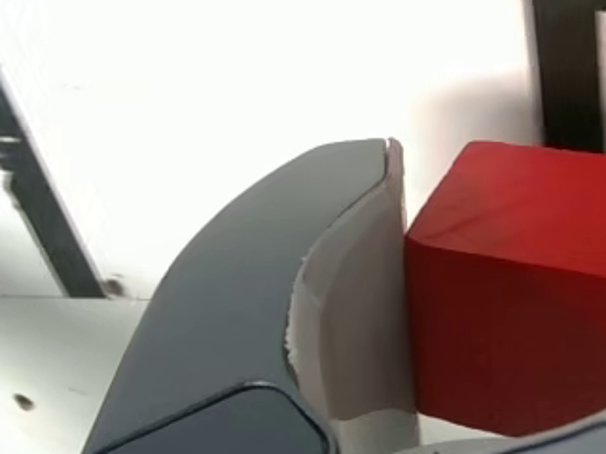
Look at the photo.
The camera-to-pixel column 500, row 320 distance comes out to 11.3 cm.
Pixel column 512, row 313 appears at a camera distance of 11.2 cm.
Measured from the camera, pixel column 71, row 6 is 22.9 cm away.
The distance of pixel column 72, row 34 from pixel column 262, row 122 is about 6.4 cm.
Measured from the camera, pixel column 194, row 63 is 22.4 cm away.
